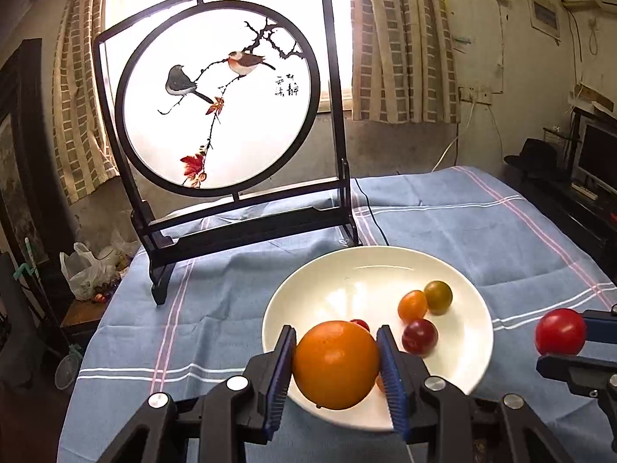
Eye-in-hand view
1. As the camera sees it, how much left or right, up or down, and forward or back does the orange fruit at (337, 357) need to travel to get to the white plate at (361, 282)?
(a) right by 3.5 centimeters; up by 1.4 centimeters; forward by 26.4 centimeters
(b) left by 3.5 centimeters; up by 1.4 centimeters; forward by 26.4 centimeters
a
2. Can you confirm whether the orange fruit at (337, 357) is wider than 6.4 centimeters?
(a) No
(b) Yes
a
